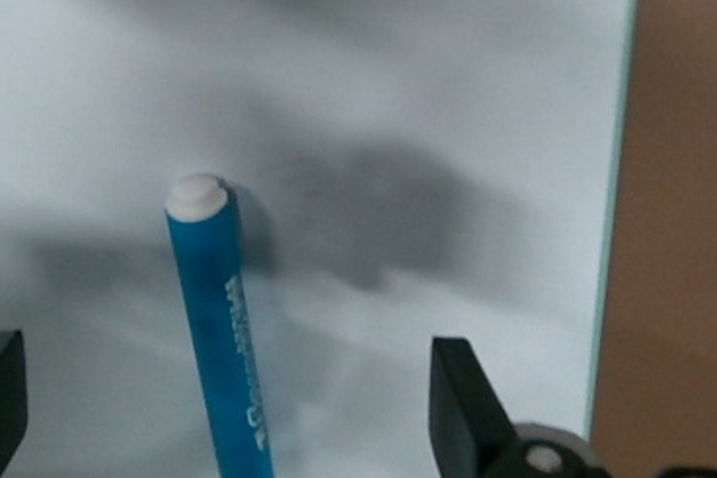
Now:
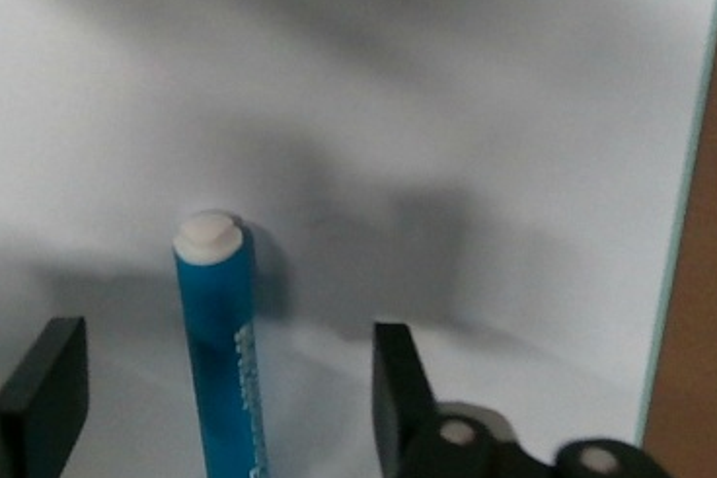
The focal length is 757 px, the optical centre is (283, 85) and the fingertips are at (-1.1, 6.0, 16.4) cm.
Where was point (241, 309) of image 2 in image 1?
[229, 261]
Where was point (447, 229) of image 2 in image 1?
[414, 184]
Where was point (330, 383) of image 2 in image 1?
[313, 325]
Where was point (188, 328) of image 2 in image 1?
[182, 280]
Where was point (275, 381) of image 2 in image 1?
[264, 326]
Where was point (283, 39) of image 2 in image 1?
[255, 16]
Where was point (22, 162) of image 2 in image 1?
[21, 141]
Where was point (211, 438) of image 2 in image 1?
[207, 379]
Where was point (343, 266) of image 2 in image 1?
[321, 218]
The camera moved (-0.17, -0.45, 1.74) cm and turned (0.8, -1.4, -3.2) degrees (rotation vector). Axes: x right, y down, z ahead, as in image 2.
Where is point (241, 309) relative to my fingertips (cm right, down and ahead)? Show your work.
In image 1: (229, 261)
Lens distortion: small
With the camera's turn undone = (229, 261) rotated by (-0.8, 1.4, 3.2) degrees = (237, 269)
Parallax in y = 269 - 309 = -40 px
Pixels from centre = 269 - 85 = 184 px
Depth = (focal length × move down - pixels from centre × move ahead) / parallax = (757 × (-0.45) - 184 × 1.74) / (-40) = (-340.65 - 320.16) / (-40) = -660.81 / (-40) = 16.5 cm
Right of the camera = (x - centre x) × depth / focal length = (241 - 283) × 16.5 / 757 = -0.9 cm
Down from the camera = (y - centre y) × depth / focal length = (309 - 85) × 16.5 / 757 = 4.9 cm
From the fingertips = (right, down, depth) - fingertips = (-0.9, 4.9, 16.5) - (-1.1, 6.0, 16.4) = (0.2, -1.1, 0.1) cm
If I closed now, would that point be between the fingertips? maybe
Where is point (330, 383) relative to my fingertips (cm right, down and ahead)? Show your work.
In image 1: (313, 325)
Lens distortion: small
With the camera's turn undone = (313, 325) rotated by (-0.8, 1.4, 3.2) degrees = (318, 339)
Parallax in y = 339 - 383 = -44 px
Pixels from centre = 339 - 85 = 254 px
Depth = (focal length × move down - pixels from centre × move ahead) / parallax = (757 × (-0.45) - 254 × 1.74) / (-44) = (-340.65 - 441.96) / (-44) = -782.61 / (-44) = 17.8 cm
Right of the camera = (x - centre x) × depth / focal length = (330 - 283) × 17.8 / 757 = 1.1 cm
Down from the camera = (y - centre y) × depth / focal length = (383 - 85) × 17.8 / 757 = 7.0 cm
From the fingertips = (right, down, depth) - fingertips = (1.1, 7.0, 17.8) - (-1.1, 6.0, 16.4) = (2.2, 1.0, 1.4) cm
If I closed now, would that point be between the fingertips? maybe
